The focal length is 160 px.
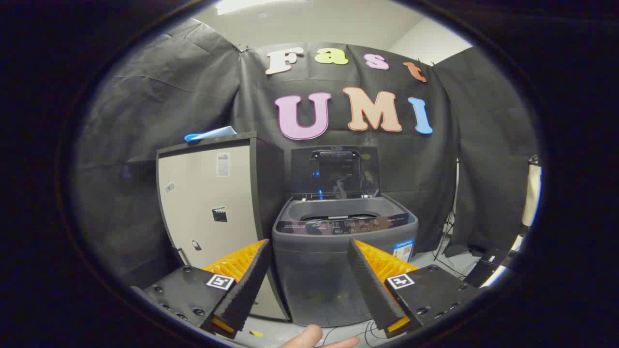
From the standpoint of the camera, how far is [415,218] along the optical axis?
0.34 metres

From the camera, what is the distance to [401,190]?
77.5cm

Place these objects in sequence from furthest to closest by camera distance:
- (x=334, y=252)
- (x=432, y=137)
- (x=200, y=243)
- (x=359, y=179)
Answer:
(x=432, y=137) > (x=359, y=179) > (x=200, y=243) > (x=334, y=252)

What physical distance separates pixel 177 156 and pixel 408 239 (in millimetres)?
651

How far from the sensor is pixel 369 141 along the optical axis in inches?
29.77

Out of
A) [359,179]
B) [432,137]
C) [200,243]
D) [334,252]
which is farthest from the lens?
[432,137]

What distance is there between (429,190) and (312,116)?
83.8 cm

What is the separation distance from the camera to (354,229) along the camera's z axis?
32.3 cm

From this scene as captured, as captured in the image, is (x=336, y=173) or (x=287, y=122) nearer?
(x=336, y=173)

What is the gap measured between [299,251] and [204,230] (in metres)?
0.26

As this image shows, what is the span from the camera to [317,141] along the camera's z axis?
2.541ft

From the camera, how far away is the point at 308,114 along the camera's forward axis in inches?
30.10

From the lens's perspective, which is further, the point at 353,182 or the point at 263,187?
the point at 353,182

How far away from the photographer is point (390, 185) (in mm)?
777

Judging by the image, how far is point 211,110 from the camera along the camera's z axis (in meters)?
0.56

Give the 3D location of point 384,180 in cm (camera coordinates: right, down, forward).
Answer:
(38.1, 0.2, 77.6)

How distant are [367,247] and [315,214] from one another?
0.45 meters

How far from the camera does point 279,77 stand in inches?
29.08

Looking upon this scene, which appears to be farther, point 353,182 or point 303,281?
point 353,182

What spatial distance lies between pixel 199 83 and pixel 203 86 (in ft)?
0.11

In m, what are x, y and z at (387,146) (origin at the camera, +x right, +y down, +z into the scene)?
(0.398, -0.207, 0.756)

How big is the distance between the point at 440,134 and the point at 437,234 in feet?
2.60

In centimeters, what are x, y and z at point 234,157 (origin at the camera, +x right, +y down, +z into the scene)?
(-16.9, -5.7, 31.0)
